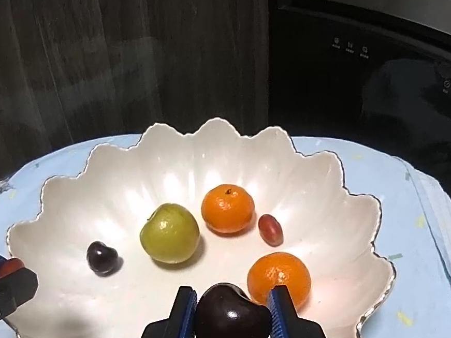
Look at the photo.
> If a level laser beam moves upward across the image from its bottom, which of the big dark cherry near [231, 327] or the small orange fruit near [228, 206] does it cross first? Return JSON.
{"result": "the big dark cherry"}
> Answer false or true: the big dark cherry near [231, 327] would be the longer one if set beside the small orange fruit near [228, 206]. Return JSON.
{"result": "false"}
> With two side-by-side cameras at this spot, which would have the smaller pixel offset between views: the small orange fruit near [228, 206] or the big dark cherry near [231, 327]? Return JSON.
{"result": "the small orange fruit"}
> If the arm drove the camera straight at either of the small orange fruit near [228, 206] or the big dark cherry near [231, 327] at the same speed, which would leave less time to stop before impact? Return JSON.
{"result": "the big dark cherry"}
